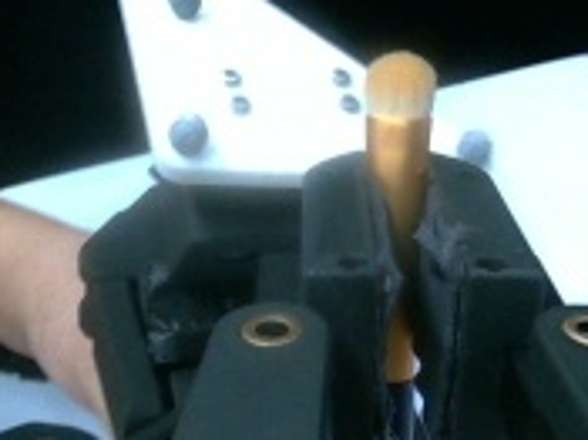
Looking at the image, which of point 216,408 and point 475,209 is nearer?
point 216,408

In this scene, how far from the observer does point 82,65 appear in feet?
3.646

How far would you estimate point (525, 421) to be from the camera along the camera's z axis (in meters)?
0.073

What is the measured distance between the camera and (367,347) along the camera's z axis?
7.8 centimetres

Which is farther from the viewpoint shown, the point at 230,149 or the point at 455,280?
the point at 230,149

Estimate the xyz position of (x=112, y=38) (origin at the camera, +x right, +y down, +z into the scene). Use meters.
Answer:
(-0.275, -0.277, 1.109)

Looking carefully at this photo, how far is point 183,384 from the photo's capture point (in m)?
0.159

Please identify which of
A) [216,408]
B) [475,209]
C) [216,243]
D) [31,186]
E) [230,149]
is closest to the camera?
[216,408]

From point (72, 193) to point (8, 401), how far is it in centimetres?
19.5

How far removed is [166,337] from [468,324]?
94 mm

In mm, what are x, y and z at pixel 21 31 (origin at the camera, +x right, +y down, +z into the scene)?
(-399, -277, 1071)

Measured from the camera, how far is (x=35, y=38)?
1079 mm

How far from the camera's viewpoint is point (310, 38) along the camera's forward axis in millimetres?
144

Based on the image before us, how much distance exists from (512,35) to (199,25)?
1.320m

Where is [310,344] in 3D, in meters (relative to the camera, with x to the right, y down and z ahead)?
(0.002, 0.012, 0.070)

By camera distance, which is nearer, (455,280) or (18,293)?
(455,280)

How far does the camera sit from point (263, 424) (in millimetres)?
60

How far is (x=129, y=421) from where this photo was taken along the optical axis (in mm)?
146

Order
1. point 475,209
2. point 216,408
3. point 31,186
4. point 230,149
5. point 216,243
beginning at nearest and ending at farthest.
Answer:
point 216,408, point 475,209, point 230,149, point 216,243, point 31,186

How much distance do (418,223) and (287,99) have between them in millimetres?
48

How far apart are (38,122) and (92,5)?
0.669ft

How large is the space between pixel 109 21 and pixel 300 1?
30.2 centimetres

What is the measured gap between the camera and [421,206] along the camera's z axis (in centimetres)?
9.3
